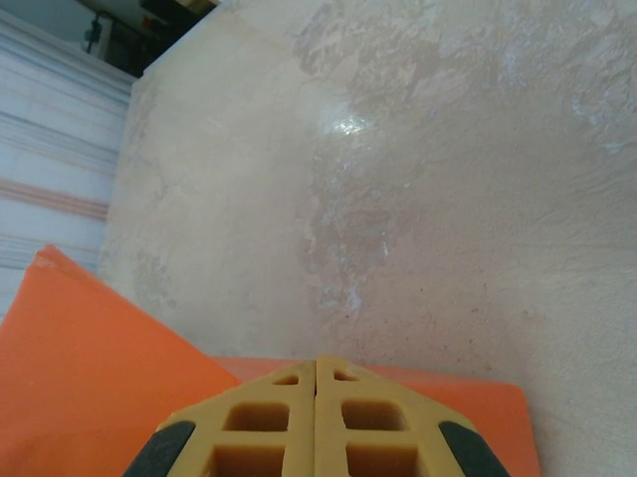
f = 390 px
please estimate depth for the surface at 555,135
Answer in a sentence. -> It's about 210 mm away.
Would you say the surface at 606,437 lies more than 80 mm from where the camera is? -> yes
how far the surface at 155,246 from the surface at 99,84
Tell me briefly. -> Roughly 378 mm.
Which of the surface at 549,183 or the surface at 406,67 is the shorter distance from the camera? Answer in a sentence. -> The nearer one is the surface at 549,183.
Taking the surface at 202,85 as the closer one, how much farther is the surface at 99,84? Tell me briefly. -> Around 164 mm deeper.
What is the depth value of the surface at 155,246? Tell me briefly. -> Roughly 512 mm.
